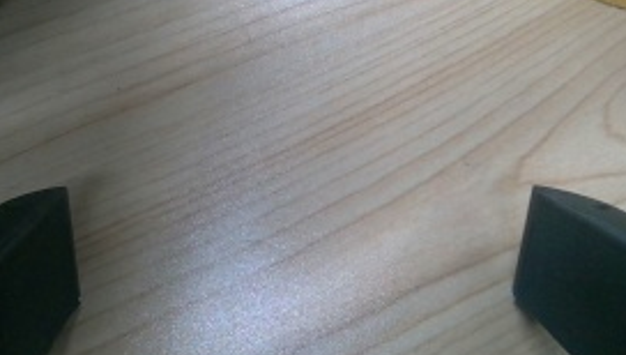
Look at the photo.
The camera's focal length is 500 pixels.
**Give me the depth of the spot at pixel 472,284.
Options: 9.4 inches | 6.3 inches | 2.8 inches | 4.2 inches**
4.2 inches

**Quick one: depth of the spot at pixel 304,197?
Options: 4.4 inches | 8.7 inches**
4.4 inches

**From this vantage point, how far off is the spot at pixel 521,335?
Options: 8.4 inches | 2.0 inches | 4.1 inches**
4.1 inches

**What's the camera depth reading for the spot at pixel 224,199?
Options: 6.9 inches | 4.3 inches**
4.3 inches

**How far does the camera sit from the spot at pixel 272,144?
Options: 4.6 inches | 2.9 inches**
4.6 inches

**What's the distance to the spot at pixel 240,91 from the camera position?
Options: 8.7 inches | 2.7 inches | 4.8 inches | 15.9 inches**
4.8 inches

